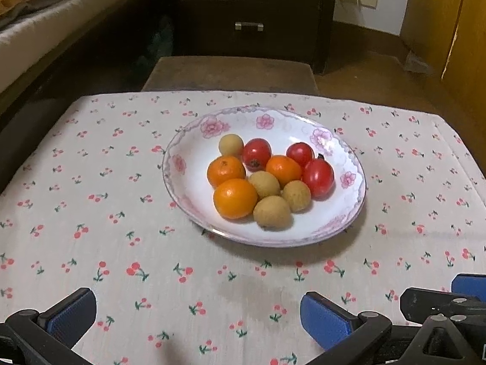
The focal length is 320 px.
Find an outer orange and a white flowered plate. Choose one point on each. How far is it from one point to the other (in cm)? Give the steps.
Outer orange: at (235, 199), depth ~ 25.3 cm
White flowered plate: at (192, 147), depth ~ 31.5 cm
Difference across the image ~ 6.7 cm
Depth difference = 31.5 - 25.3 = 6.2 cm
Total distance = sqrt(difference across the image**2 + depth difference**2) = sqrt(6.7**2 + 6.2**2) = 9.1 cm
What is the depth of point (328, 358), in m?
0.07
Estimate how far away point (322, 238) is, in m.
0.22
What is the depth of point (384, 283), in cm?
23.4
